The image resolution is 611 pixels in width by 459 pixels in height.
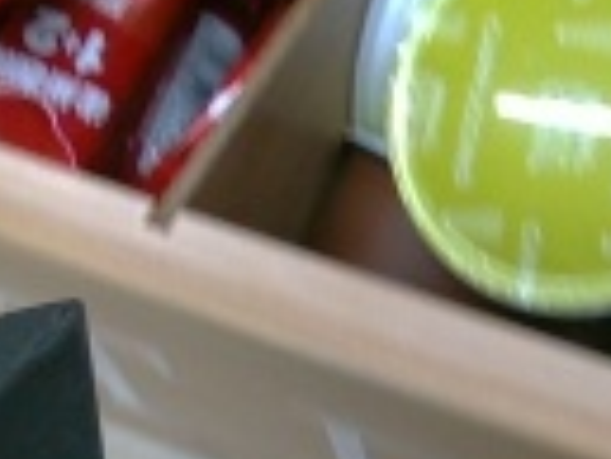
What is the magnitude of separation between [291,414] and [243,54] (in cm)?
8.2

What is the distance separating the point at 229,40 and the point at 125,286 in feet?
0.264

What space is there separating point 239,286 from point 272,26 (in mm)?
73

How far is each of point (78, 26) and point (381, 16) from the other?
0.049 m

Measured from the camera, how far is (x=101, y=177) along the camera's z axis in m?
0.183

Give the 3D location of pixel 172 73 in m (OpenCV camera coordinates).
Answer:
(-0.023, -0.028, 0.196)

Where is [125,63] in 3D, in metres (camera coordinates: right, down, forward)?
(-0.028, -0.027, 0.179)

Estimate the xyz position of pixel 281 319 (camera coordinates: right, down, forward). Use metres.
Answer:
(-0.002, 0.011, 0.129)

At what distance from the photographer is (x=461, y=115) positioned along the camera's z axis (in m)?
0.135

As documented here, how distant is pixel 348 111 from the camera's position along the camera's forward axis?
0.178 meters

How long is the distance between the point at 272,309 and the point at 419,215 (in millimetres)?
23

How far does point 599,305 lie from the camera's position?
0.400 ft

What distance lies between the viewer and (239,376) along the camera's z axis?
14.6 centimetres

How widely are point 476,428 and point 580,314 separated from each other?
2.2 centimetres

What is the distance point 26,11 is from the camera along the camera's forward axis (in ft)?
0.580

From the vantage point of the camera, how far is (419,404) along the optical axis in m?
0.125

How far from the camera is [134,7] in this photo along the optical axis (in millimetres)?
180

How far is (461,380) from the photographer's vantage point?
4.76 inches
